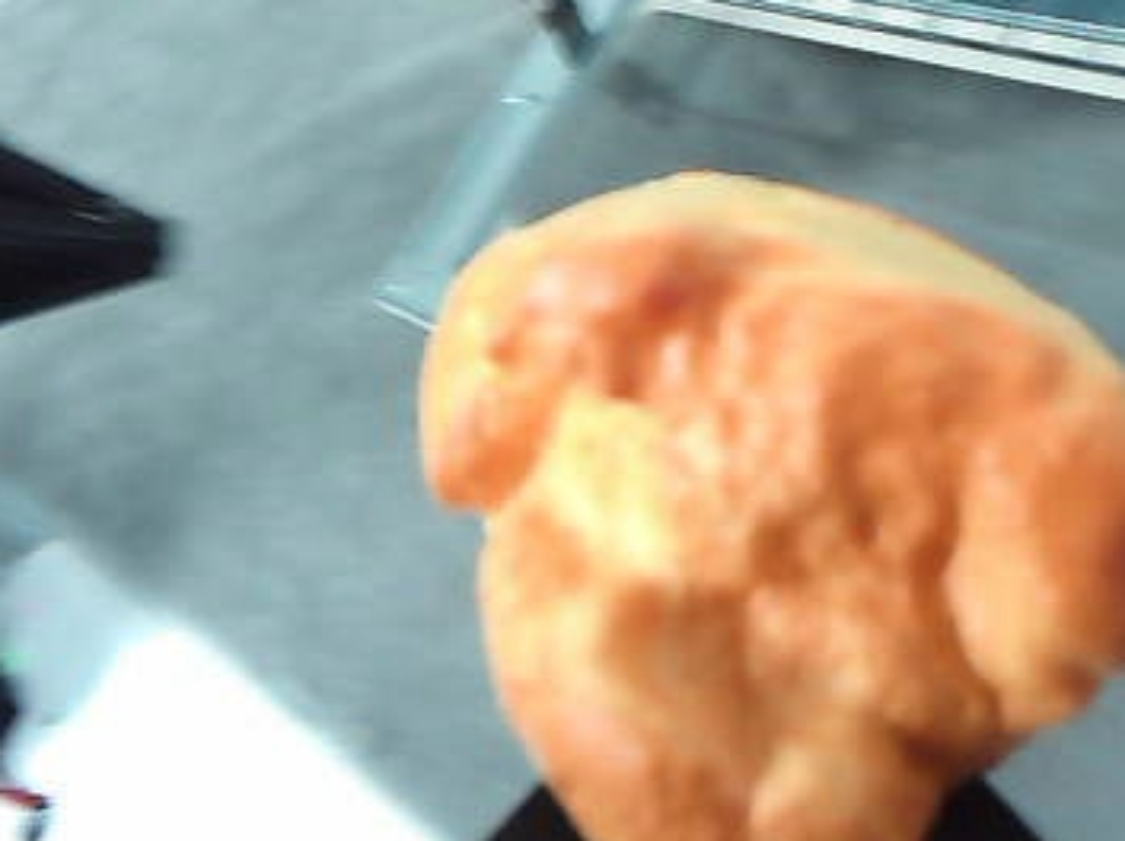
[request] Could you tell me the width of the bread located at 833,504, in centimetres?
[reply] roughly 4.5cm
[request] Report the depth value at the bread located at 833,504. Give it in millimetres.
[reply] roughly 84mm
